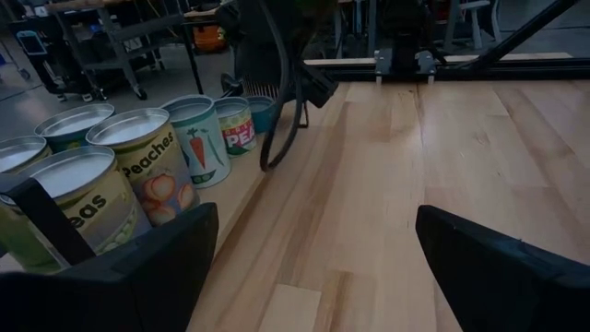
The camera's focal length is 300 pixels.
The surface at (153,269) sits seven centimetres from the camera.
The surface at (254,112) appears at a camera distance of forty-one centimetres.
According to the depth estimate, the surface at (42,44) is three hundred seventeen centimetres from the camera.
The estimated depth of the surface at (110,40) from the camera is three hundred thirty-one centimetres.
